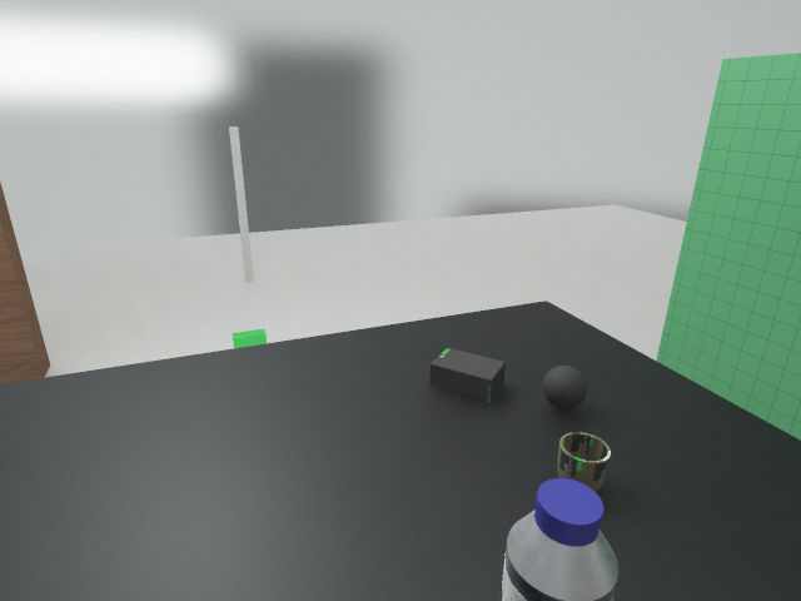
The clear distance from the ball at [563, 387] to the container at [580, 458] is 6.9 centimetres.
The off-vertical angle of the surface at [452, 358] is 90 deg.
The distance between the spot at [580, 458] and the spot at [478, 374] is 14.8 centimetres.
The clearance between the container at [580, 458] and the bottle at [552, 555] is 11.0 centimetres.
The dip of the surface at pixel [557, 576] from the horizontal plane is 58 deg.
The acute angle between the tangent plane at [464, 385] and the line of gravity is 0 deg.
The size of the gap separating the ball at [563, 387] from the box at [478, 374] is 4.4 centimetres.
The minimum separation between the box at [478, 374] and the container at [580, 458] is 10.5 centimetres.
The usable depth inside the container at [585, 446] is 3.0 centimetres.
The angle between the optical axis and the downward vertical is 69 deg.
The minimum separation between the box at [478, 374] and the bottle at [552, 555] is 22.6 centimetres.
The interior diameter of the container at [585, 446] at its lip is 3.4 centimetres.
